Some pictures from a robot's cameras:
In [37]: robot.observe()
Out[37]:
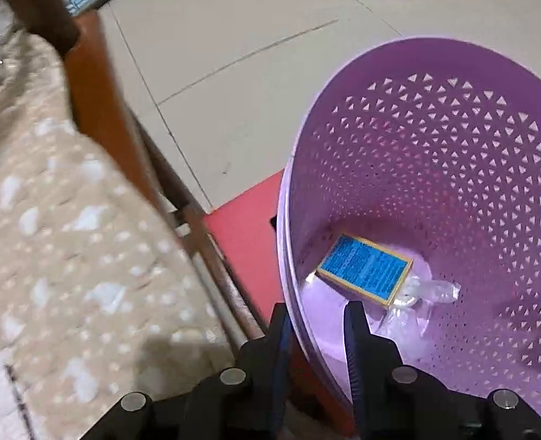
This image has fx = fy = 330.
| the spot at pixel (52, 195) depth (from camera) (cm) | 10.7 |
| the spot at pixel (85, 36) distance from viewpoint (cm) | 16.2 |
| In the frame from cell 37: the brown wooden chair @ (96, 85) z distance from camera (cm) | 14.5 |
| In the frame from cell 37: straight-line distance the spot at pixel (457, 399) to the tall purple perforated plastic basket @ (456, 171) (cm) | 16.3 |
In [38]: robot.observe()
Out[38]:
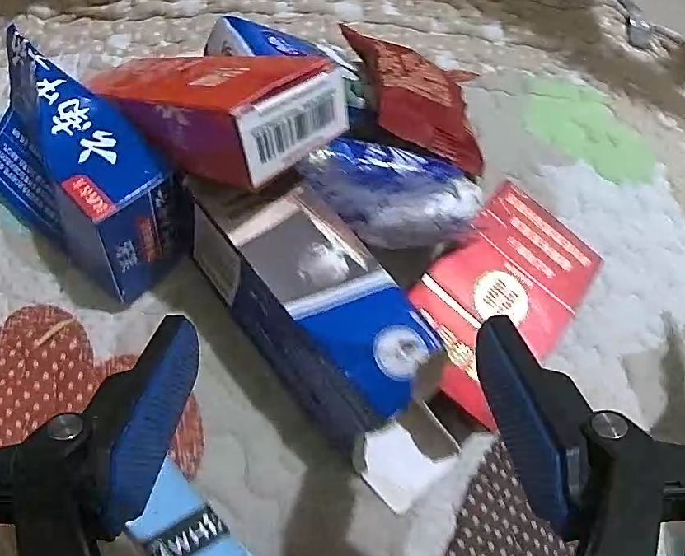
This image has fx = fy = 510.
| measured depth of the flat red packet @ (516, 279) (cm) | 18.5 |
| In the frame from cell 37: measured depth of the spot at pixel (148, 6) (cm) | 79.9 |
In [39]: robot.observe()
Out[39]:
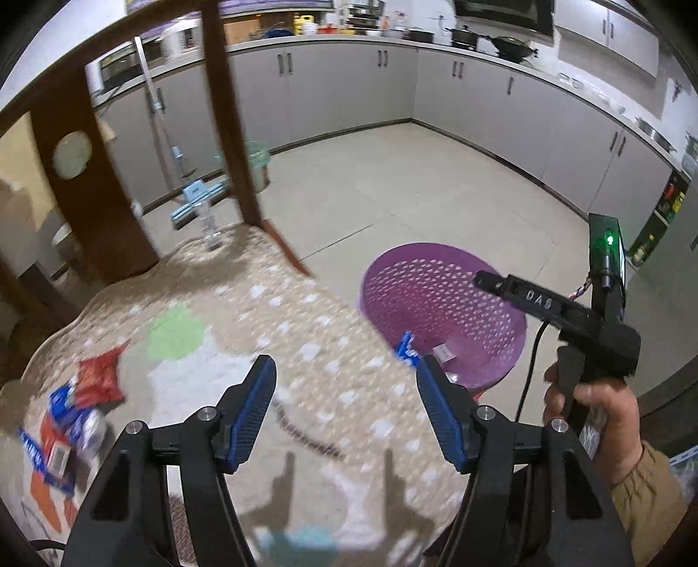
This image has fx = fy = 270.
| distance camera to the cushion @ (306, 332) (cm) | 24.9 |
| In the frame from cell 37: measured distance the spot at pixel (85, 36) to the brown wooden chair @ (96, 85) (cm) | 5.7 |
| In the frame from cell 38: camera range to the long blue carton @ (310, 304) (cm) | 14.1 |
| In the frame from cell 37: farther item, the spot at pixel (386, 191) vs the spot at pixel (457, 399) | spot at pixel (386, 191) |
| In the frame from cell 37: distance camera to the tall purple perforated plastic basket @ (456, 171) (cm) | 18.6 |
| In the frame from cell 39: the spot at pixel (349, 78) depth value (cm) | 136.0 |
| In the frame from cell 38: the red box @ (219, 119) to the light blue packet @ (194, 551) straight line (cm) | 12.6 |
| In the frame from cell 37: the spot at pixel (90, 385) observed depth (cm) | 8.7 |
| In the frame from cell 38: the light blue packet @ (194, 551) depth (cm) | 13.4 |
